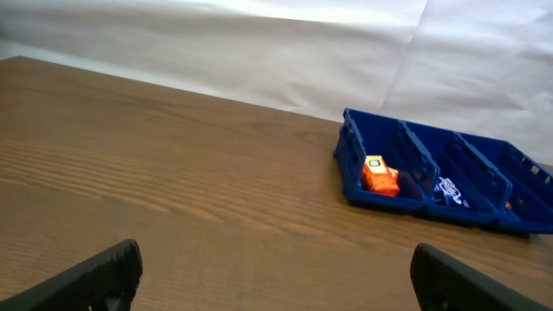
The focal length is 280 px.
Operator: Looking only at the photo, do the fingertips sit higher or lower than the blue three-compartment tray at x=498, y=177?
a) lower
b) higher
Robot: a)
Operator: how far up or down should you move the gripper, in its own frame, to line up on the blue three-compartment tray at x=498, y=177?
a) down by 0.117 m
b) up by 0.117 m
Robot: a)
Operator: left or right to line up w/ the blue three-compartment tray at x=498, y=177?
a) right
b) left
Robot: a)
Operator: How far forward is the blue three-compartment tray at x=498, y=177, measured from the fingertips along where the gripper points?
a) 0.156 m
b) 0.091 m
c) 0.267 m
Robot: c)
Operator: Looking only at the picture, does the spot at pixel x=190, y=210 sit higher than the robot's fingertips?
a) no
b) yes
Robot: b)
